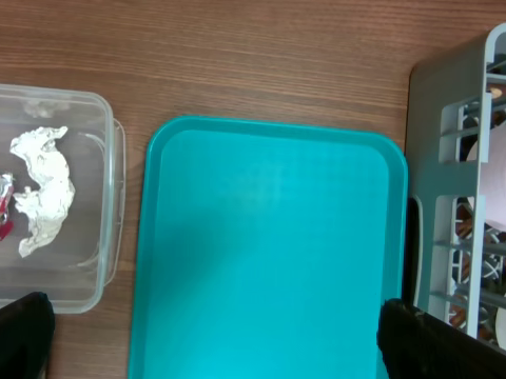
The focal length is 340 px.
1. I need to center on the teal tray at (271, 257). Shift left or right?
Right
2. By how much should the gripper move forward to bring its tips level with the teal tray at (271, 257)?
~10.0 in
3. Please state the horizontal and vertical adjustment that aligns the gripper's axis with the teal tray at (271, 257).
2.5 in to the right / 6.8 in down
